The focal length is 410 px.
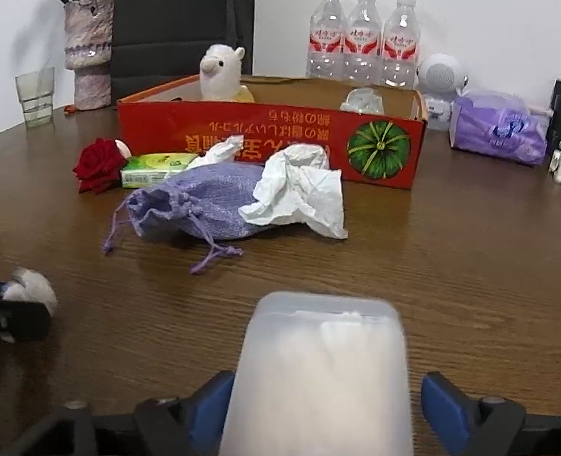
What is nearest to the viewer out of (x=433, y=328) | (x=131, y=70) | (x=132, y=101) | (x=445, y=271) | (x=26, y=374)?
(x=26, y=374)

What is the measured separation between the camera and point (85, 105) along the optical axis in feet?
2.48

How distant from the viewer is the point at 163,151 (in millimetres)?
428

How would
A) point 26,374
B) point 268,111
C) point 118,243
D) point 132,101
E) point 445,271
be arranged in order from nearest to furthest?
point 26,374 → point 445,271 → point 118,243 → point 268,111 → point 132,101

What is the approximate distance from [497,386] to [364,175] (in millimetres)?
251

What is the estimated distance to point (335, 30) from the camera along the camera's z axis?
63.2 centimetres

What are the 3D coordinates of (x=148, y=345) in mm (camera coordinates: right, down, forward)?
(-68, 58, 197)

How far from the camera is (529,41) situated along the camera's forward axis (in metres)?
0.57

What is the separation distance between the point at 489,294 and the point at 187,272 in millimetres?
193

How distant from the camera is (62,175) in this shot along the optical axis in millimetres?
423

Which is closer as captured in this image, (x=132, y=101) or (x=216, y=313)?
(x=216, y=313)

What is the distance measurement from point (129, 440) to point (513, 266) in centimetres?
28.0

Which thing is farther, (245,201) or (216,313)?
(245,201)

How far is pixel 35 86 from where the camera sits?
0.66 meters

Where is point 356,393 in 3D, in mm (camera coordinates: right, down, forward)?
(21, 47, 109)

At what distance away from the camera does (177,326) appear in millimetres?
211

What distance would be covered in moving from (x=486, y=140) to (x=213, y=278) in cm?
43.2

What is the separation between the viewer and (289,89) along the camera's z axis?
580 millimetres

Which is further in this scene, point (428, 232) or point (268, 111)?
point (268, 111)

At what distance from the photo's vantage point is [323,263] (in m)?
0.27

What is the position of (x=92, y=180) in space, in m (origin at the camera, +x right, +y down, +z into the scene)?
(-0.180, -0.050, 0.365)

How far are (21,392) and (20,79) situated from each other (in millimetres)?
707

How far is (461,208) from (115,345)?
30.6 centimetres
